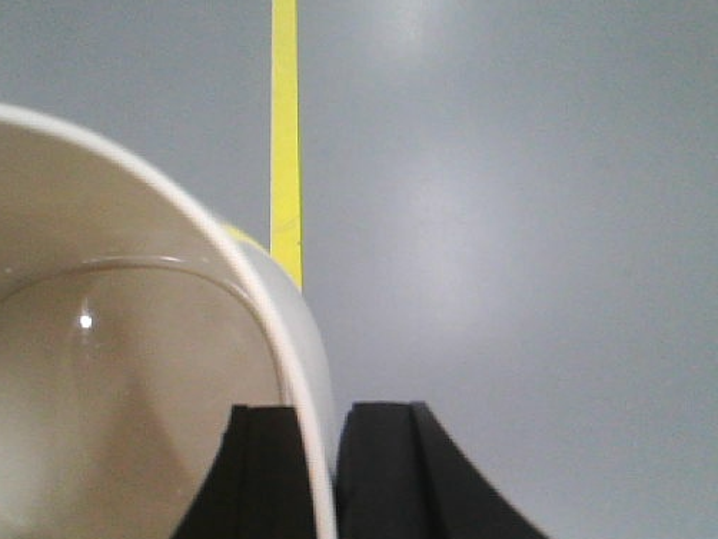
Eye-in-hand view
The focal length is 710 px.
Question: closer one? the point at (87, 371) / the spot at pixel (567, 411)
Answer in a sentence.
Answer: Pretty sure it's the point at (87, 371).

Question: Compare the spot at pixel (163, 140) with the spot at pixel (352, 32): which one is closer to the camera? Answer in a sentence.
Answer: It's the spot at pixel (163, 140).

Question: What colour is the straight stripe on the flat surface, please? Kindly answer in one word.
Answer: Yellow

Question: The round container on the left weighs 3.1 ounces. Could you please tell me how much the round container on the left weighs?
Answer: 3.1 ounces

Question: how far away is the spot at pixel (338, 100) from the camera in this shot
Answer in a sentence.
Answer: Its depth is about 1.49 metres.

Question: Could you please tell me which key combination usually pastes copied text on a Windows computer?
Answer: Ctrl+V

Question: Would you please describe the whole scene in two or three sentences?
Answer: A round, white-rimmed container, like a cup or bowl, with a beige-looking interior fills the left side of the view, very close to the camera. Behind it is a smooth grey surface with soft reflections and a straight yellow stripe running down from the top edge. Two dark gripper fingers appear at the bottom.

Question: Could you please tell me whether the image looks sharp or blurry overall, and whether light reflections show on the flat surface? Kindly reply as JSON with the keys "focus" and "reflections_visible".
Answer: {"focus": "blurry", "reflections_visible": true}

